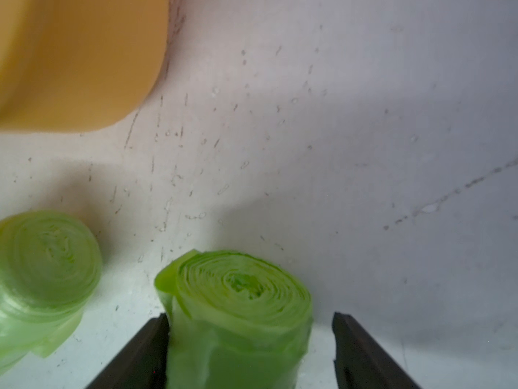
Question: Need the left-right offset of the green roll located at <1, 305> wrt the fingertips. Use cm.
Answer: left 8.8

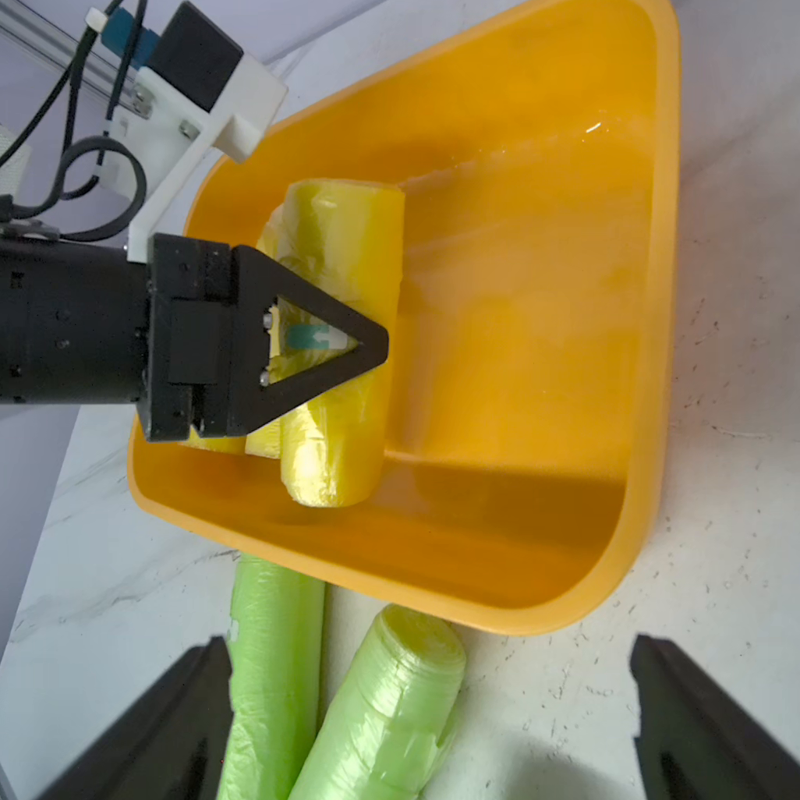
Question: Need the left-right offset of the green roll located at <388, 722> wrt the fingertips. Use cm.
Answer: left 1.6

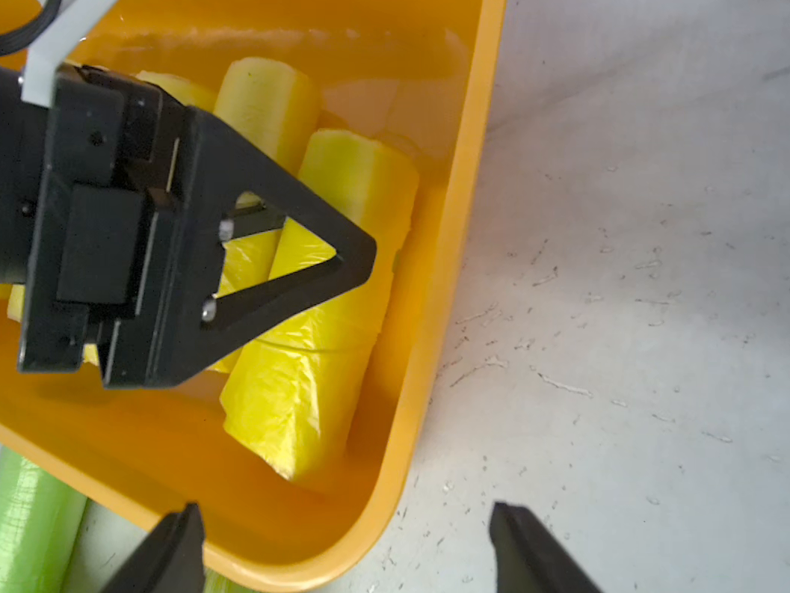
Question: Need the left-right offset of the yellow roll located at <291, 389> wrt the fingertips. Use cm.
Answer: left 2.0

